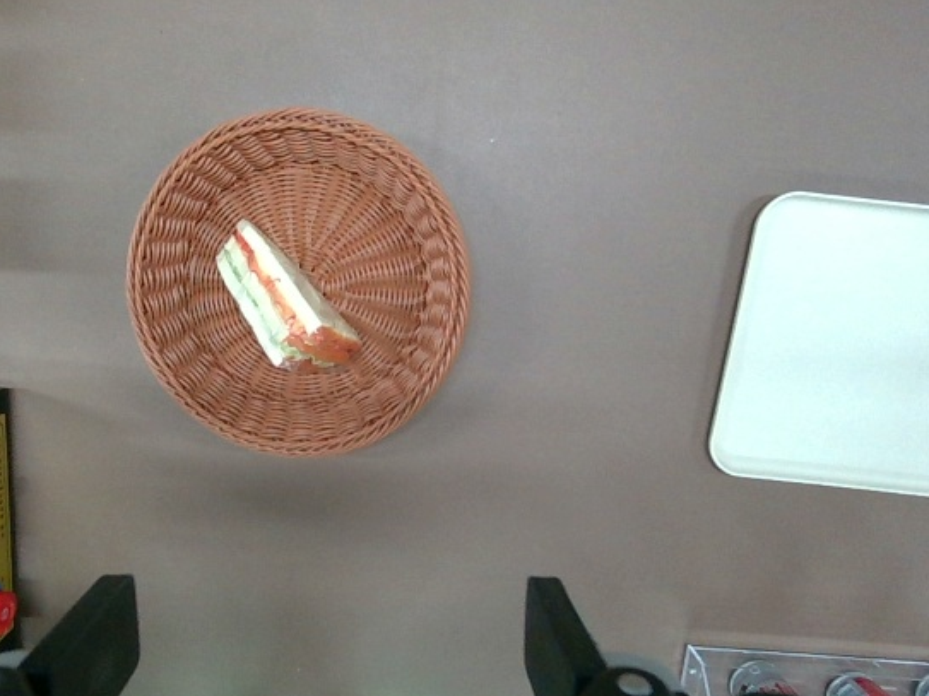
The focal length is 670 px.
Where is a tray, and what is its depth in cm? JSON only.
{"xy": [835, 342], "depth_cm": 60.7}
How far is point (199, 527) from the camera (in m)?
0.67
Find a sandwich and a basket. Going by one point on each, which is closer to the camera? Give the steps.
Sandwich: pixel (283, 298), depth ≈ 52.1 cm
Basket: pixel (177, 349), depth ≈ 60.1 cm
Depths: 52.1 < 60.1
Closer to the camera: sandwich
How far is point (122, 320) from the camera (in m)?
0.63
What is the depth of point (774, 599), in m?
0.66
